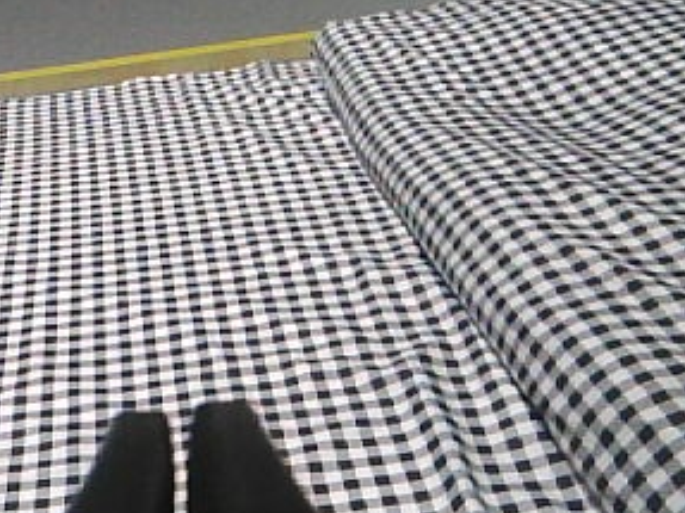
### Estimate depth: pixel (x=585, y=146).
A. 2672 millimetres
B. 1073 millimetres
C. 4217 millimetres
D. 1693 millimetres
B

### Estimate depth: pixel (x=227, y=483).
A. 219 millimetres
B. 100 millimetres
B

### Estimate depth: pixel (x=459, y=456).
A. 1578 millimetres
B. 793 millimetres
B

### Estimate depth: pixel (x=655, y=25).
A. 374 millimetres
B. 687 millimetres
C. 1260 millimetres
C

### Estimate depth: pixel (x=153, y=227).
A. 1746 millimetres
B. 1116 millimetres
B

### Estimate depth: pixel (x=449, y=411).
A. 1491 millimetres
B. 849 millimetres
B

